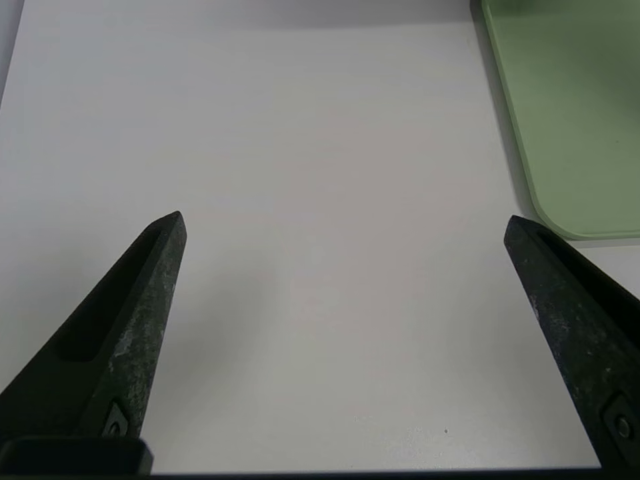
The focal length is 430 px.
**Question:** Say the depth of the point at (185,189). Round it.
**Answer:** 33 cm

**Question:** Tell me the distance from the viewpoint to the point at (475,146). Round it.
**Answer:** 35 cm

**Question:** In the actual world, the point at (475,146) is how far from the point at (27,23)? Round it.
**Answer:** 42 cm

**Question:** Tell me how far into the scene the point at (44,382) sits, measured from the camera. Round it.
**Answer:** 7 cm

**Question:** the depth at the point at (27,23)? Round it.
**Answer:** 39 cm

